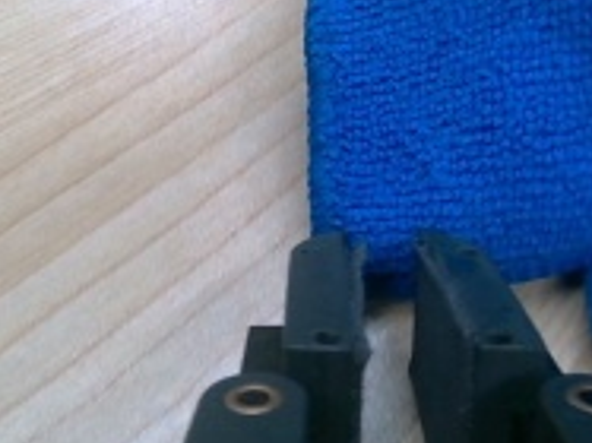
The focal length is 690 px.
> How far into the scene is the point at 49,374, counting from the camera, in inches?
4.3 inches
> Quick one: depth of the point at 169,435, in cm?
10.5 centimetres
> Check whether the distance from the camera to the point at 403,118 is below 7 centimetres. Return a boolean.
False
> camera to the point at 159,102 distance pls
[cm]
14.0 centimetres
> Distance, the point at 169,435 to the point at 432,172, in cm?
5.6 centimetres
